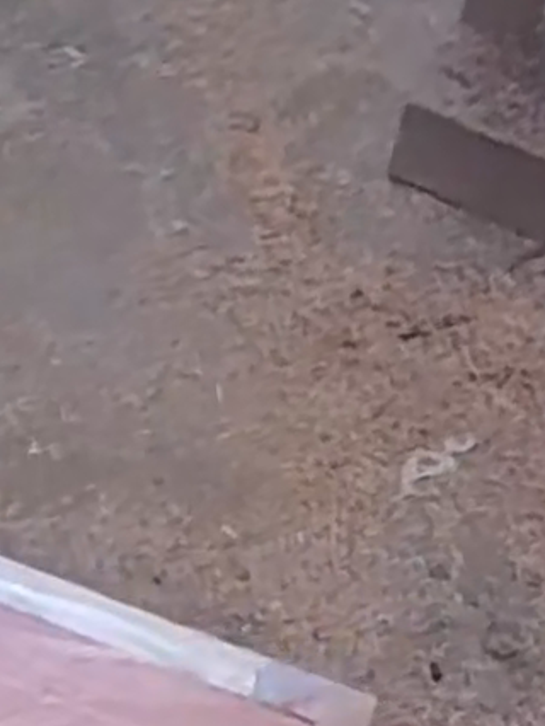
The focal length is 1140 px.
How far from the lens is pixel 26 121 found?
1.139m

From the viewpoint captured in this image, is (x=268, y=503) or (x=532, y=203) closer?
(x=268, y=503)

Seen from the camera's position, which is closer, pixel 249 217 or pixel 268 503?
pixel 268 503

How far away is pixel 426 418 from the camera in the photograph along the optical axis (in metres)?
0.958

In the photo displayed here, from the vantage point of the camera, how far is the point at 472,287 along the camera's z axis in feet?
3.449

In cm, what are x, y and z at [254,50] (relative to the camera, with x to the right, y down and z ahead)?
(-1.9, -33.7, 131.1)

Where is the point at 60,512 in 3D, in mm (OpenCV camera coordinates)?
(-172, 121, 915)

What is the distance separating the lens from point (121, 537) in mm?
897

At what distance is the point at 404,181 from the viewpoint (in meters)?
1.159

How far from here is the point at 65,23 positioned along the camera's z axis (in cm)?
129.9

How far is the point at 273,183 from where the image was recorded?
114.2 cm

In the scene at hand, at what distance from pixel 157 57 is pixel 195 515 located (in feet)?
1.851

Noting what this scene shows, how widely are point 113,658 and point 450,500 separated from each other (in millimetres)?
511

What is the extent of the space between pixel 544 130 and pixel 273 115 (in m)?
0.281

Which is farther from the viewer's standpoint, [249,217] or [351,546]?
[249,217]

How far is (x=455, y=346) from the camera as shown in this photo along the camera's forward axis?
0.989m

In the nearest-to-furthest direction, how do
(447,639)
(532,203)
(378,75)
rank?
1. (447,639)
2. (532,203)
3. (378,75)

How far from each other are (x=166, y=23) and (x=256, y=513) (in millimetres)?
615

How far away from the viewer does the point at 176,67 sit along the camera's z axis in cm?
125.6

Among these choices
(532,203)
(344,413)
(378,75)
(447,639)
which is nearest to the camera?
(447,639)

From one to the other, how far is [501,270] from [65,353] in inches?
16.68

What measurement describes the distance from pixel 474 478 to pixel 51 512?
34.7cm

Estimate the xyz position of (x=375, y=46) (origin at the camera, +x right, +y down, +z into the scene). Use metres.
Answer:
(0.111, -0.333, 1.280)
